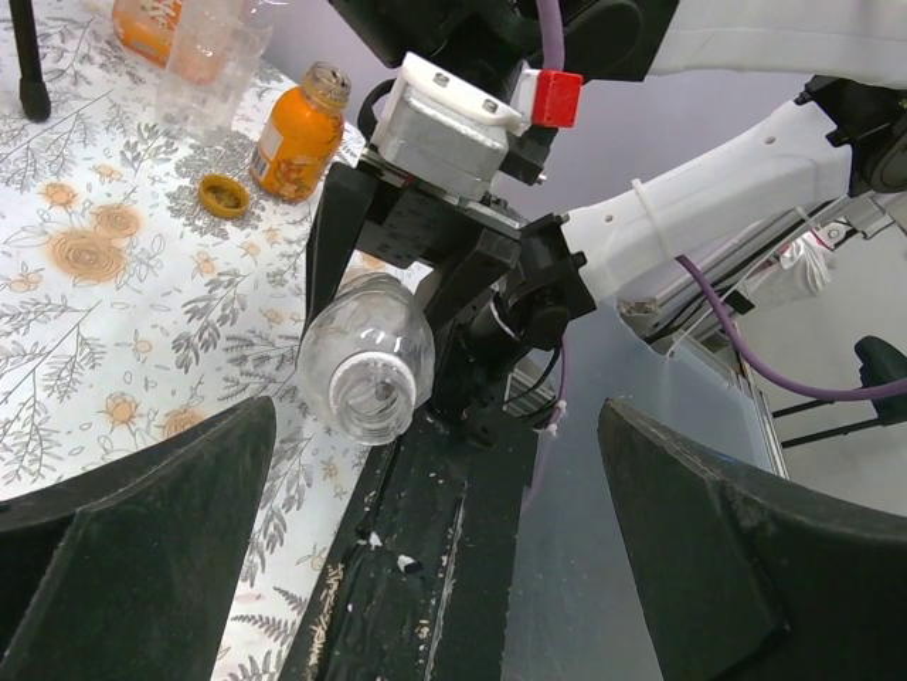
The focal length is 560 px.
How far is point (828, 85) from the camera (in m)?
0.373
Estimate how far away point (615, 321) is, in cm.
76.2
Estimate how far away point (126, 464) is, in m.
0.096
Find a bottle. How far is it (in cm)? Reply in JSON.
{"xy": [298, 148], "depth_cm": 47.3}
